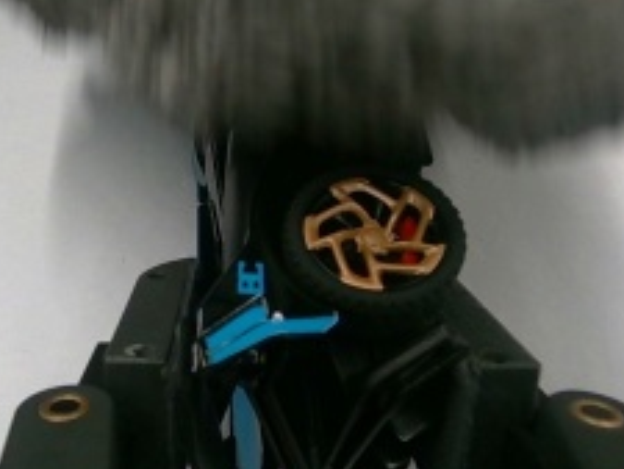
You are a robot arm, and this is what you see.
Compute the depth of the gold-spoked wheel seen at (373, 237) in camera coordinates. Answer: about 7.4 centimetres
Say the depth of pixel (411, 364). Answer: about 7.4 centimetres
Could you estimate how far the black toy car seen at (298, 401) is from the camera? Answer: about 8.0 centimetres
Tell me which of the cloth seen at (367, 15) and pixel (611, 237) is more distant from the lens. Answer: pixel (611, 237)
